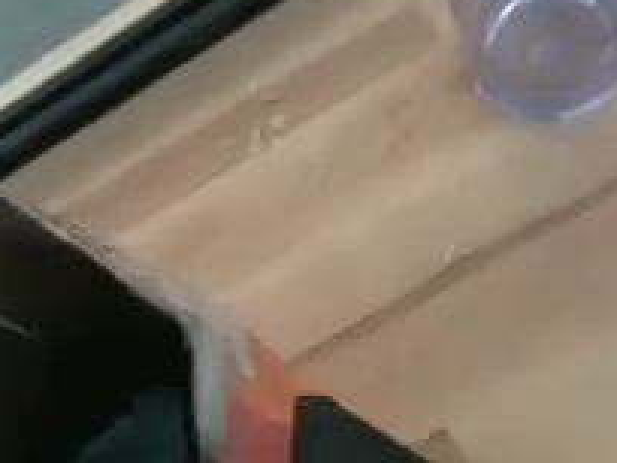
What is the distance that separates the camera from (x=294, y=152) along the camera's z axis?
1.342 ft

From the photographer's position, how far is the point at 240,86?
0.420 m

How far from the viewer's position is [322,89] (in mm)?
413

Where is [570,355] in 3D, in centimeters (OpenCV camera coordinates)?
(9.2, 4.5, 37.2)

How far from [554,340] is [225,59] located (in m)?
0.176

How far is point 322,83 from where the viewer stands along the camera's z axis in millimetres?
414

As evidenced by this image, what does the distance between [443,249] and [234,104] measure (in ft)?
0.350

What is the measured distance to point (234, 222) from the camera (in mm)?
407

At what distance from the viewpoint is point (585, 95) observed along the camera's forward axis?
1.236 ft

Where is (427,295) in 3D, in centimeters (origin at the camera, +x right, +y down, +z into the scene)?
(4.3, 2.5, 38.6)

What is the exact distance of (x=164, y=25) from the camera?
423 mm

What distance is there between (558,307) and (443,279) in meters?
0.042

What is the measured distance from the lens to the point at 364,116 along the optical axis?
0.407 m

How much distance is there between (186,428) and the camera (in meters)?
0.095

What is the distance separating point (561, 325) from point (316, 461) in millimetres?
298

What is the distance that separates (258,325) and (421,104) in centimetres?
10.9

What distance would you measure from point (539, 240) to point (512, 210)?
15mm

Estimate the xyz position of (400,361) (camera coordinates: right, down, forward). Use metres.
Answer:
(0.033, 0.050, 0.382)
